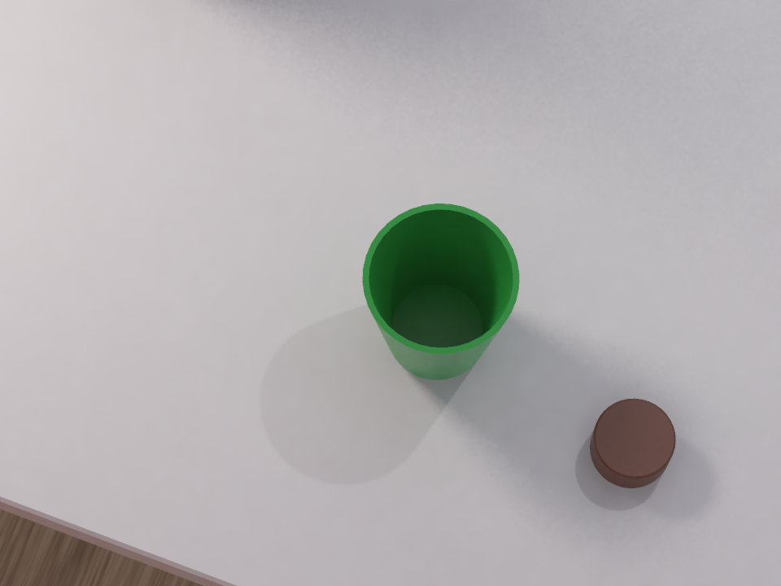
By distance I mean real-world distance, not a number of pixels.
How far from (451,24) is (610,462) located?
24.9 centimetres

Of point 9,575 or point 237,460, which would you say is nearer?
point 237,460

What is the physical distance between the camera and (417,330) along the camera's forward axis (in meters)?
1.233

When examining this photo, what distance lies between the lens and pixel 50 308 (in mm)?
1240

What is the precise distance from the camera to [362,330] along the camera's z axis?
1.237 meters

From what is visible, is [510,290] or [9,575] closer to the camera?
[510,290]

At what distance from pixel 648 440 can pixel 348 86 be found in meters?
0.242

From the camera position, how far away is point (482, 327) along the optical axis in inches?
48.52

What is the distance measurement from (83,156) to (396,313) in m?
0.180

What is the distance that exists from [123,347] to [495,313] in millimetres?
189

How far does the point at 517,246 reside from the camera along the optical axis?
125.0 centimetres

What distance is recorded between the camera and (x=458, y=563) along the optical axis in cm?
120.5

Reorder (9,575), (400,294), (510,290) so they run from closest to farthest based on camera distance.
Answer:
(510,290) → (400,294) → (9,575)

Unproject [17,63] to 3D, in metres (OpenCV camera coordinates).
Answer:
(-0.192, -0.118, 1.277)

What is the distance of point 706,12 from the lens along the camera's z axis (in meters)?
1.286

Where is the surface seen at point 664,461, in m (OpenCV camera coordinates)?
(0.132, 0.081, 1.195)

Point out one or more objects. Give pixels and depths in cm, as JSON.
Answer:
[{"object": "cup", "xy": [440, 287], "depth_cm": 124.0}]

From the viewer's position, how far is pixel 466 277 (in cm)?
122.0
